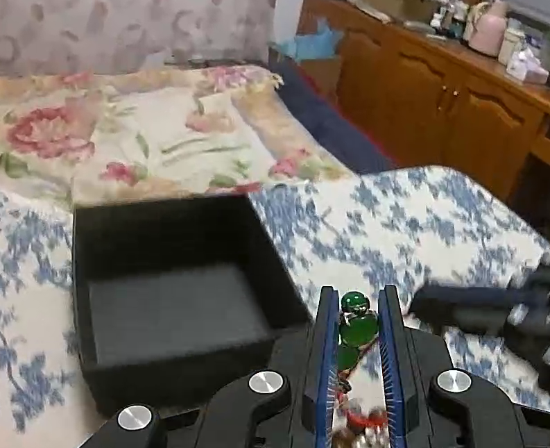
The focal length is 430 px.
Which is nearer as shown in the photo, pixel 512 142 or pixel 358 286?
pixel 358 286

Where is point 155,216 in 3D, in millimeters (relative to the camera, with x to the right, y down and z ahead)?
(-86, -4, 295)

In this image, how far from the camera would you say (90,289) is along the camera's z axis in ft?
0.942

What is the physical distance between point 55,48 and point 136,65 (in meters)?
0.444

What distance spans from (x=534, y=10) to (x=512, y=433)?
2.029m

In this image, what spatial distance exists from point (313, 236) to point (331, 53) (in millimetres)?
1788

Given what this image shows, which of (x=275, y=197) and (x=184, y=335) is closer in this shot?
(x=184, y=335)

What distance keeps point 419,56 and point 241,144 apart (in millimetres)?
941

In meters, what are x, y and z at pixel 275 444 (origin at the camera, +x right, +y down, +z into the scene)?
(-0.002, 0.038, 0.067)

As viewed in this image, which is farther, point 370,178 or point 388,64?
point 388,64

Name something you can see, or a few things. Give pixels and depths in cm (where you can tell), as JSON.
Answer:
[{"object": "green bead pendant", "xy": [358, 323]}, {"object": "open black box", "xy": [173, 283], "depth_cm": 31.1}]

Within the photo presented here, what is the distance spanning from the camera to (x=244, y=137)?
3.634ft

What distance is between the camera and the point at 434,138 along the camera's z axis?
156.8 centimetres

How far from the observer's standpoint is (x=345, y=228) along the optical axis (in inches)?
15.51

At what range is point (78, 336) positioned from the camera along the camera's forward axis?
19.7cm

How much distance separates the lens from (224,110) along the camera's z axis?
122.3 cm

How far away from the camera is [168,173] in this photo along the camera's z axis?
3.045 feet

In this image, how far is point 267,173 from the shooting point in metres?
0.978
